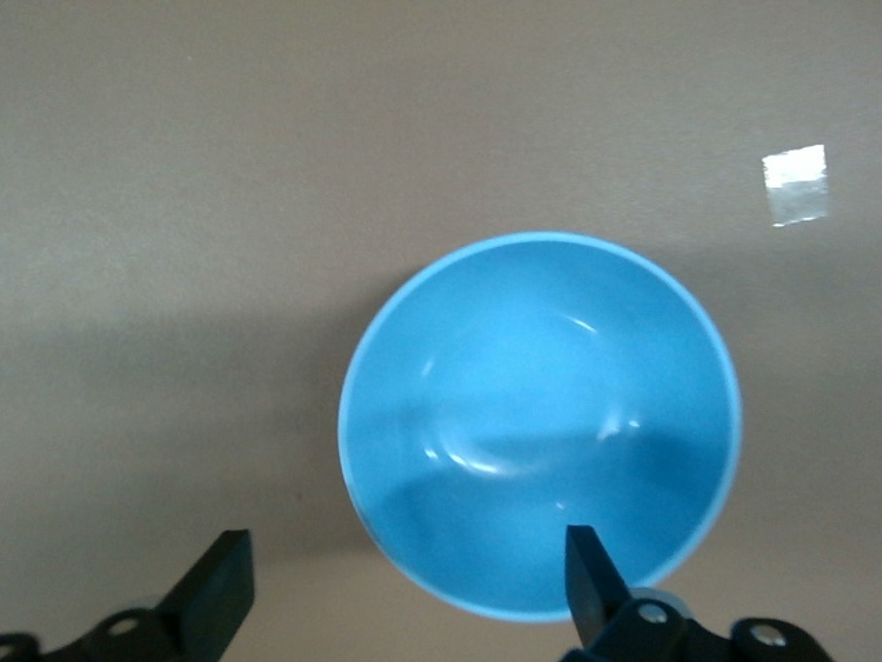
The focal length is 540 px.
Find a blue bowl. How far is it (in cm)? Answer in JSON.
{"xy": [540, 421], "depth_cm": 23.5}
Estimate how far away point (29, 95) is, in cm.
21.9
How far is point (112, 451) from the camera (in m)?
0.238
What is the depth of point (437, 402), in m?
0.231
